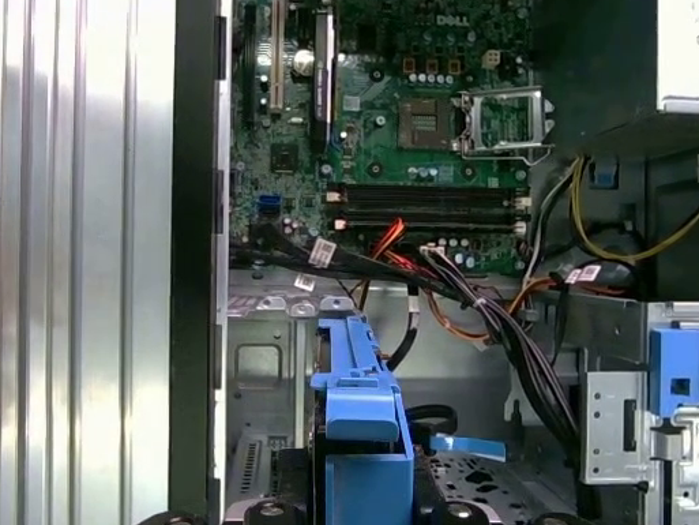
(1) need distance the surface at column 68, row 122 to the surface at column 278, row 79
Roughly is fine.
Solution: 169 mm
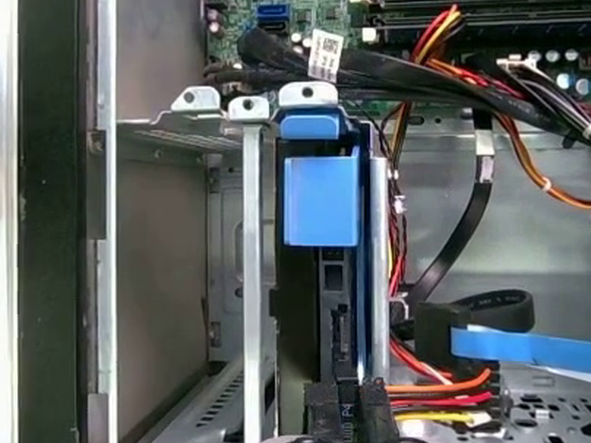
(2) need distance the surface at column 193, row 108 to the surface at column 555, row 139
Roughly is fine.
Solution: 211 mm
